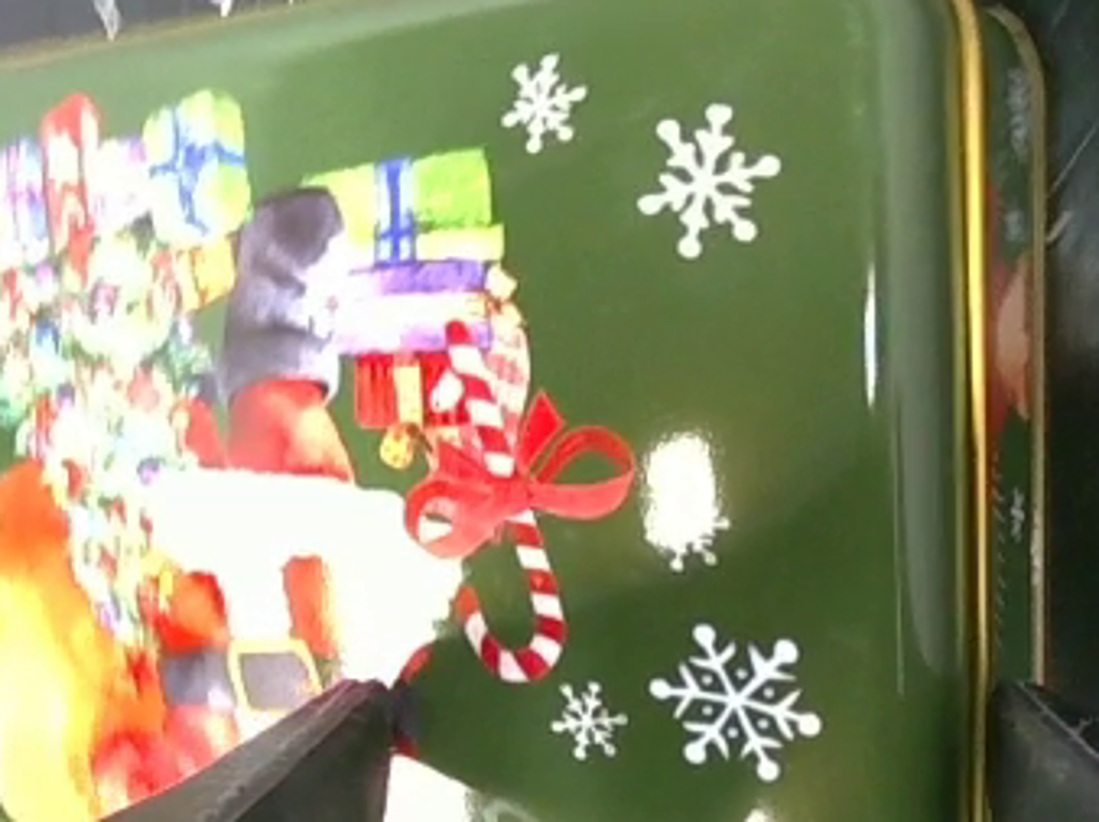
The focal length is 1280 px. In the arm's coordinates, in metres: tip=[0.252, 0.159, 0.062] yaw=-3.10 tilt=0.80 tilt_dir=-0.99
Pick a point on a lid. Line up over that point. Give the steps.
Lid: pixel (687, 245)
Going straight down, the gripper lands at: (683, 715)
Offset right in the picture: about 0.007 m
Offset up in the picture: about 0.054 m
Picture right, in the arm's axes = (cos(yaw), sin(yaw)) = (cos(-3.10), sin(-3.10)) = (-0.999, -0.042)
Picture up, in the arm's axes = (-sin(yaw), cos(yaw)) = (0.042, -0.999)
Move = offset right * picture right + offset up * picture up = 0.007 * (-0.999, -0.042) + 0.054 * (0.042, -0.999) = (-0.005, -0.054) m
Target = tip + move = (0.252, 0.159) + (-0.005, -0.054) = (0.247, 0.105) m
Distance to move = sqrt((-0.005)^2 + (-0.054)^2) = 0.054 m
Lined up before moving (within 0.02 m)? 0.054 >= 0.02, so no
